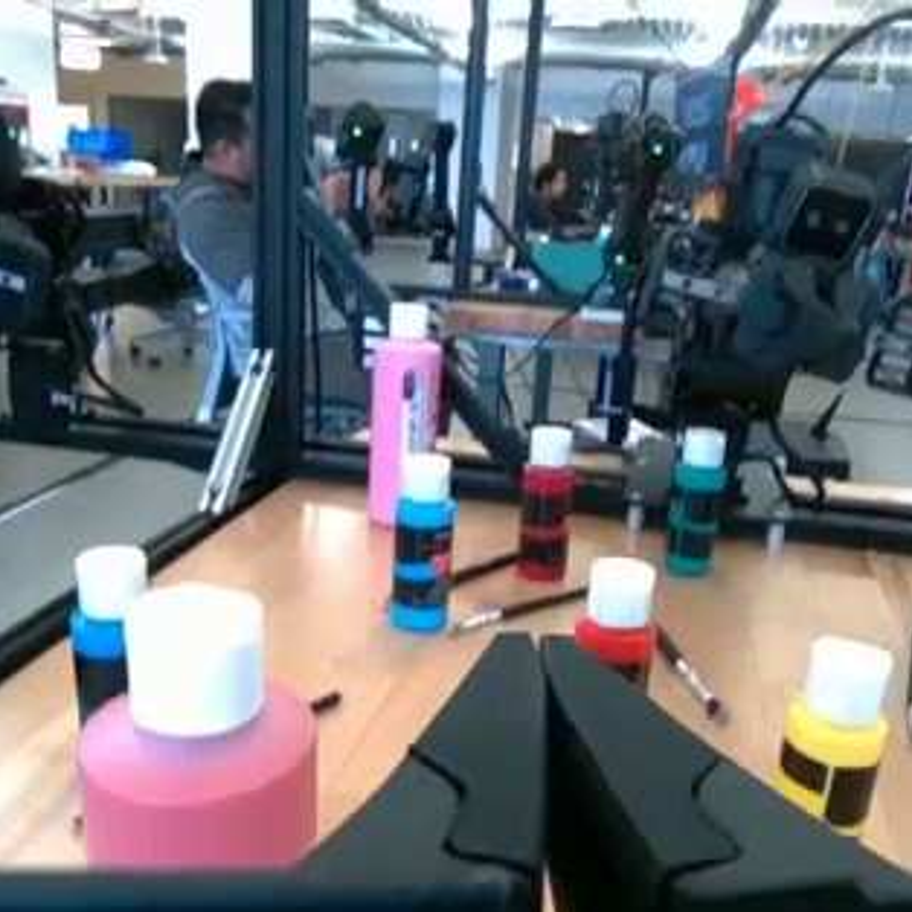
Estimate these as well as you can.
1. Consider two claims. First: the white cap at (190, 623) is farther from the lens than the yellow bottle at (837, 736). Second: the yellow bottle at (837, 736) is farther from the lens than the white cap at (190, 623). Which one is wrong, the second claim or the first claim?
the first claim
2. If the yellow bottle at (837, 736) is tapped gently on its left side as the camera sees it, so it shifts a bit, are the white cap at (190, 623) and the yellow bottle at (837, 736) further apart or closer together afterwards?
further apart
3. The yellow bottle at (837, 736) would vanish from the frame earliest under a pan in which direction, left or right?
left
